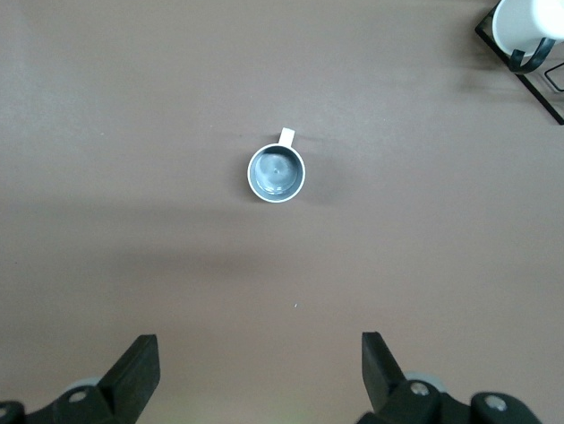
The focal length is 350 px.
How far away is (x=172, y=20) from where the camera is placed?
21.63 inches

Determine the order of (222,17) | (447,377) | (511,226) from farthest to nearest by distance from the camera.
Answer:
(447,377), (511,226), (222,17)

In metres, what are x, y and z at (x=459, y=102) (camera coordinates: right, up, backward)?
(0.299, 0.184, -0.576)

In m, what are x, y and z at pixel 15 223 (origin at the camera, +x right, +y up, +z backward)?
(-0.459, -0.020, -0.595)

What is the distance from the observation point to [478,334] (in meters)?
0.644

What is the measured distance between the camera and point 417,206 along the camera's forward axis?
60.3 centimetres

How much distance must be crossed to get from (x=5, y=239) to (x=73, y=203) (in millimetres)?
139

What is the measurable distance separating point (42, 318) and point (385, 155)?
0.676 meters

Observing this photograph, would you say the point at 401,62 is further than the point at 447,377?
No

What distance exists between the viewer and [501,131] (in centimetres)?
58.5

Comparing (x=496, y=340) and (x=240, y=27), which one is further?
(x=496, y=340)

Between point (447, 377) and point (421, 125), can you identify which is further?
point (447, 377)

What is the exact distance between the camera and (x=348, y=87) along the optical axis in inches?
22.44

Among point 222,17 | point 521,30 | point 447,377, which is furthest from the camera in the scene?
point 447,377

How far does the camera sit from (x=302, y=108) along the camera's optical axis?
1.886 ft

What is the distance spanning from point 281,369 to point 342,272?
220 millimetres

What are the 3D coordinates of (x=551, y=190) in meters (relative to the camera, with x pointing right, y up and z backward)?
(0.474, 0.038, -0.601)

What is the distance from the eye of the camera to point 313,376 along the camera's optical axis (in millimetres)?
652

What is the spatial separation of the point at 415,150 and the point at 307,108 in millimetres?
198

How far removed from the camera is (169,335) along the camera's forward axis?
2.079 ft

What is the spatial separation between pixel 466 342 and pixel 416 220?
26.1 cm

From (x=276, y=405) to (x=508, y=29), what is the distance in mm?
729

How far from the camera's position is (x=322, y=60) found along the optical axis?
562mm
